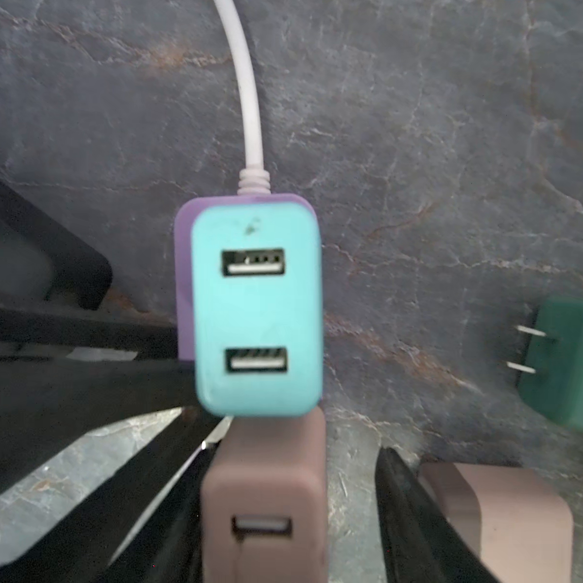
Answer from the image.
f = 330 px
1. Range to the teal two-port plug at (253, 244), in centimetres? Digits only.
6.4
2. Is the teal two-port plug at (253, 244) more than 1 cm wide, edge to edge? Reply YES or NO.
YES
